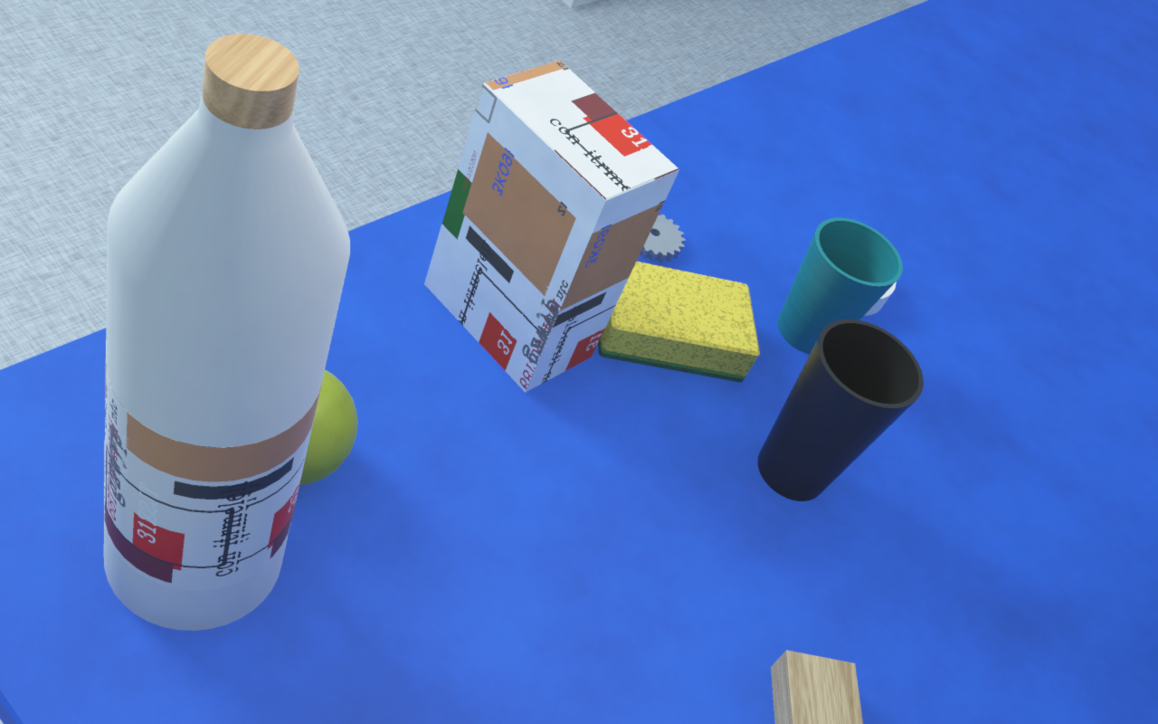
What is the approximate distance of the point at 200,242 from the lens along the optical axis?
1.338ft

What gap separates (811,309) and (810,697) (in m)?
0.287

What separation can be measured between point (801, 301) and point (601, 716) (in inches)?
13.38

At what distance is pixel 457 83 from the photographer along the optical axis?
235.1 centimetres

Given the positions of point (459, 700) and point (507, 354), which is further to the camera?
point (507, 354)

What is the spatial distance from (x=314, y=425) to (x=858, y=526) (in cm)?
35.6

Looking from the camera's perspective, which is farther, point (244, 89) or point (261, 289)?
point (261, 289)

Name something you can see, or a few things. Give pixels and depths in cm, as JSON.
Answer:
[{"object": "sponge", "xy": [683, 324], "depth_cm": 78.8}, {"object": "box", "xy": [545, 221], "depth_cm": 67.3}]

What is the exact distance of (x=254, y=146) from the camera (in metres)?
0.398

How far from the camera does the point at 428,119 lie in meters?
2.250

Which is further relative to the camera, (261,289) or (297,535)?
(297,535)

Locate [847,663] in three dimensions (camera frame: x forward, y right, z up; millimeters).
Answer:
(662, 150, -169)

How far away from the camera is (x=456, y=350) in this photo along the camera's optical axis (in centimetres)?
75.6

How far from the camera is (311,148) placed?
2100 millimetres

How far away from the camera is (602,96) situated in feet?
8.110

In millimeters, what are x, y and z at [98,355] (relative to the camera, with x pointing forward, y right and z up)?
(673, -273, 4)

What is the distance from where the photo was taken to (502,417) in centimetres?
73.2

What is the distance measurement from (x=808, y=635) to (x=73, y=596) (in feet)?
1.315
